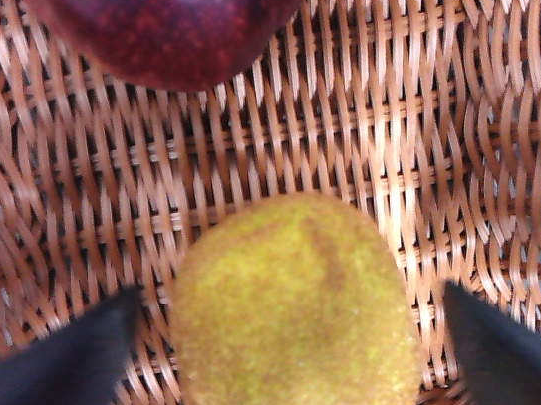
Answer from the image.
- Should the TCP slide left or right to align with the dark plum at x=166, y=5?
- Left.
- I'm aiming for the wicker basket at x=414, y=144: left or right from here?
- Right.
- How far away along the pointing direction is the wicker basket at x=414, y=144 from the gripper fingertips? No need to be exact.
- 0.03m.
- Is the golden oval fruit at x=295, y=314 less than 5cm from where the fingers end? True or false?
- True.
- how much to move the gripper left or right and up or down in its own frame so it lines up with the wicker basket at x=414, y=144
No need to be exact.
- 0.04m right; 0.03m up.
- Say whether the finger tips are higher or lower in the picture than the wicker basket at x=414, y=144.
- Lower.
